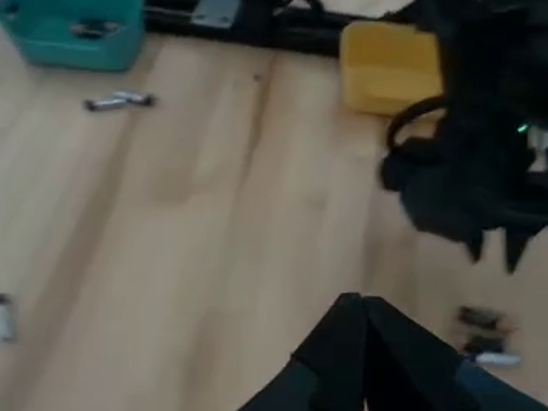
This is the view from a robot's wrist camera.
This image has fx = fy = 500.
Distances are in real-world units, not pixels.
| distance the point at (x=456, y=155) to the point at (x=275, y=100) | 30 centimeters. |
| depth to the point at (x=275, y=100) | 60 centimeters. |
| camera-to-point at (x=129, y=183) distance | 51 centimeters. |
